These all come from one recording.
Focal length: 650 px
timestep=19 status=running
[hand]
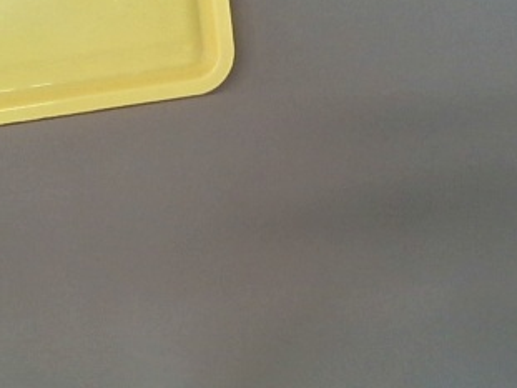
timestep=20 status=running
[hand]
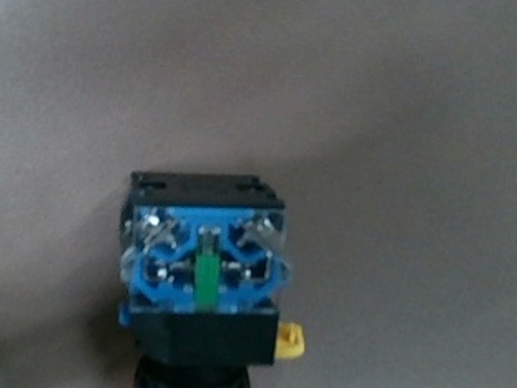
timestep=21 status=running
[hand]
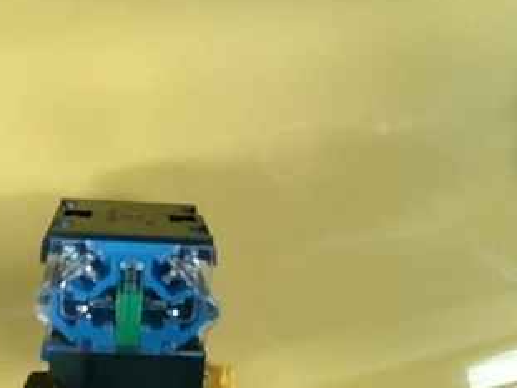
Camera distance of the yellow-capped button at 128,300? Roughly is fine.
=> 13 centimeters, roughly.
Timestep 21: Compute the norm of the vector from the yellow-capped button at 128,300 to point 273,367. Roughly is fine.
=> approx 9 centimeters
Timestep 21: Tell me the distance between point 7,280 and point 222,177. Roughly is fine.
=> 7 centimeters or so.
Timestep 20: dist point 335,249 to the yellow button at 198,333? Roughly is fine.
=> Around 5 centimeters, point to point.
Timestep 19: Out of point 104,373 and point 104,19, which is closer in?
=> It looks like point 104,19 is nearer.
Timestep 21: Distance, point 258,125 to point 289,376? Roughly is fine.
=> Roughly 9 centimeters in a straight line.
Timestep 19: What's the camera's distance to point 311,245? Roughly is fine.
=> Looks like 67 centimeters.
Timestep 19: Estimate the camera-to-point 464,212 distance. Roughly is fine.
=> About 68 centimeters.
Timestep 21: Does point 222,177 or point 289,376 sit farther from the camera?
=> Looks like point 289,376.
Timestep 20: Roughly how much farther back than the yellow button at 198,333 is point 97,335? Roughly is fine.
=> 3 centimeters farther.
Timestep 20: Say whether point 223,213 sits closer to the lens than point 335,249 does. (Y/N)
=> Y
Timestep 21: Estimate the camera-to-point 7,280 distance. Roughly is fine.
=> Maybe 17 centimeters.
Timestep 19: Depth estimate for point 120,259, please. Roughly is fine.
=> 64 centimeters.
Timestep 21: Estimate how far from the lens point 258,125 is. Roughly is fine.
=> 17 centimeters, roughly.
